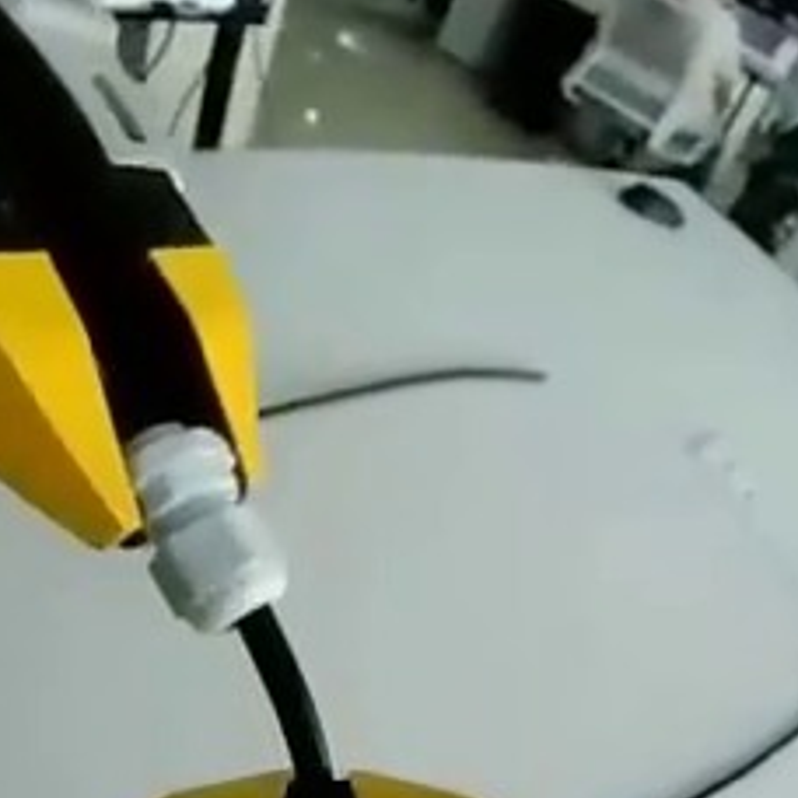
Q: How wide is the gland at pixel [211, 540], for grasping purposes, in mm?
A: The gland at pixel [211, 540]: about 16 mm.
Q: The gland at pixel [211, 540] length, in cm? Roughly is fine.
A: It comes to about 3 cm.
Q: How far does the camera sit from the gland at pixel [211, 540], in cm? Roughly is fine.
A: Its depth is about 11 cm.
